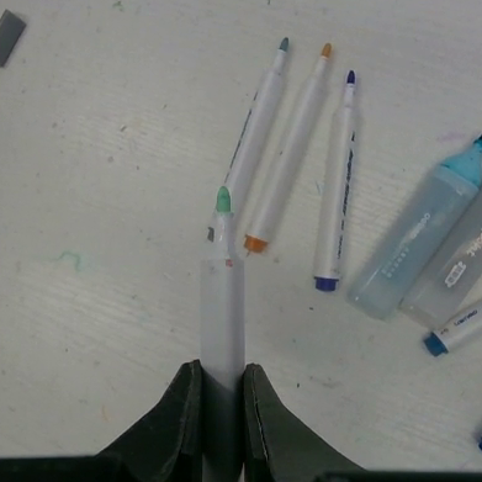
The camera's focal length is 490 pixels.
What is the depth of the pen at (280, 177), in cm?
24.8
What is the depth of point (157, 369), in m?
0.278
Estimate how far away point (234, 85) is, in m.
0.261
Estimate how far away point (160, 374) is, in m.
0.278
